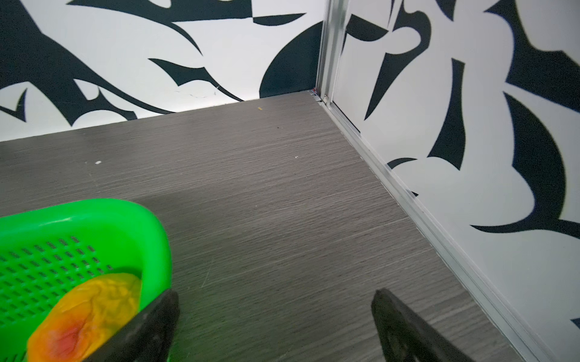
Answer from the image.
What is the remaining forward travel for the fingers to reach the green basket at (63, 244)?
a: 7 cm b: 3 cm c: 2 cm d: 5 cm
d
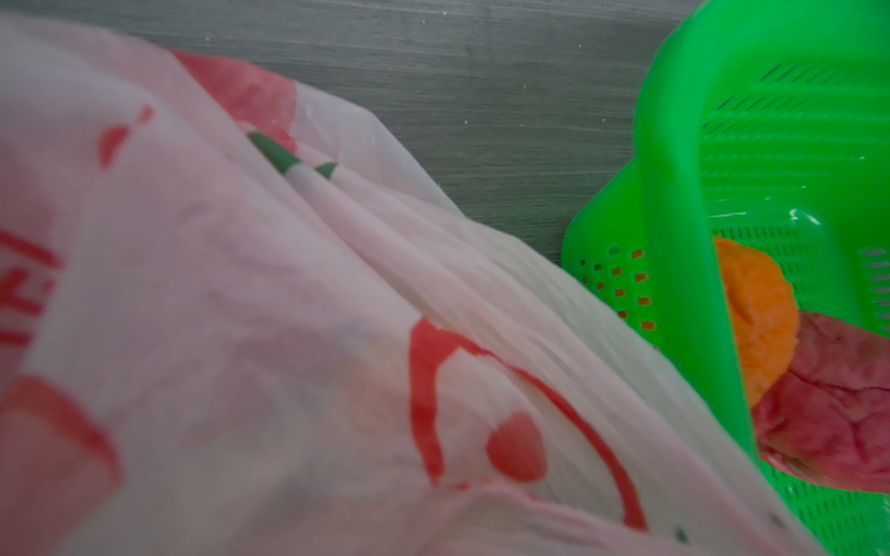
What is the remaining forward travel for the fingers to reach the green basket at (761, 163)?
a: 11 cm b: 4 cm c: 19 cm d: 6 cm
a
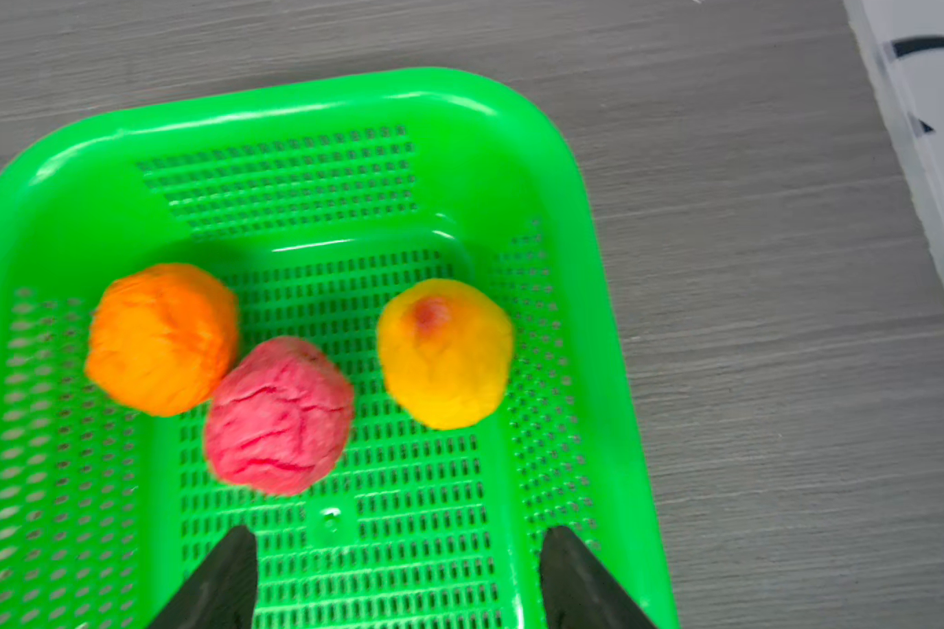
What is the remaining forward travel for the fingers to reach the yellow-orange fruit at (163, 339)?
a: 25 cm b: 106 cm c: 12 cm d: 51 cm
c
